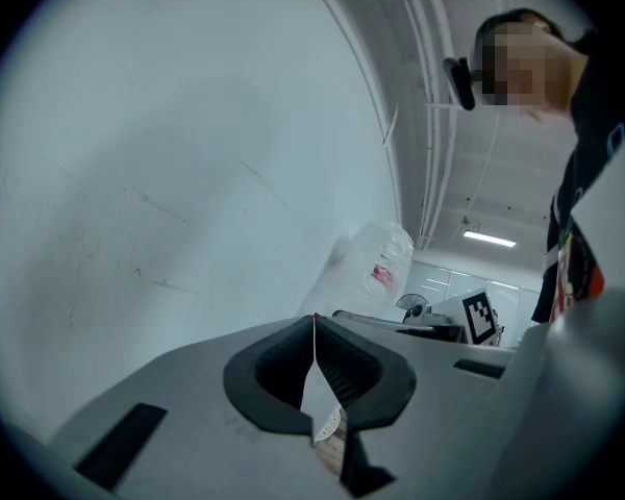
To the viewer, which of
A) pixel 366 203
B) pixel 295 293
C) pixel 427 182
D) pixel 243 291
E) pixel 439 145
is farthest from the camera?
pixel 427 182

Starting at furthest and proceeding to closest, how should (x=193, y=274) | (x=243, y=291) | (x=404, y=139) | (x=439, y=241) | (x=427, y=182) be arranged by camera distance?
(x=439, y=241) > (x=427, y=182) > (x=404, y=139) > (x=243, y=291) > (x=193, y=274)

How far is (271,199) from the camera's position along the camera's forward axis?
386 millimetres

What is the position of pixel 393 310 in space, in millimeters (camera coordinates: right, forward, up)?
(862, 1536, -658)

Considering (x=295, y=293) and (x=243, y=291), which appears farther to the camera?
(x=295, y=293)

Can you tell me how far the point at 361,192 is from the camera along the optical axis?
2.714 ft

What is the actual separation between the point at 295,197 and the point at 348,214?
0.38 meters

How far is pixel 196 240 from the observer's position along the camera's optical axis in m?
0.27

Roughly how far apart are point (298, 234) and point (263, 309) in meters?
0.26

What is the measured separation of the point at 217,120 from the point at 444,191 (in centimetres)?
250.2

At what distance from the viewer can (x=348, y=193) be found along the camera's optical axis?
27.84 inches

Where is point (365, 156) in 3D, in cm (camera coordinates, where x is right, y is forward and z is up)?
(29.4, 76.8, 51.4)

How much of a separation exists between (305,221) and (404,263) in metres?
0.44

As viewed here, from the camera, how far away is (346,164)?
0.63 m

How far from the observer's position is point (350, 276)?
59.1cm

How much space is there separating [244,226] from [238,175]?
0.12 meters

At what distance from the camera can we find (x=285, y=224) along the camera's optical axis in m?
0.45

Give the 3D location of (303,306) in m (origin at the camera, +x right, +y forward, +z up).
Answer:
(-0.035, 0.622, -0.232)

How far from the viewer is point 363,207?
0.88 m

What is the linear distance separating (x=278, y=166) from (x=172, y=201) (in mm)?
262

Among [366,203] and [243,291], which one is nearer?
[243,291]

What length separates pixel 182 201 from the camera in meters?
0.23

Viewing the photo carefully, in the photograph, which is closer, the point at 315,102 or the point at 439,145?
the point at 315,102
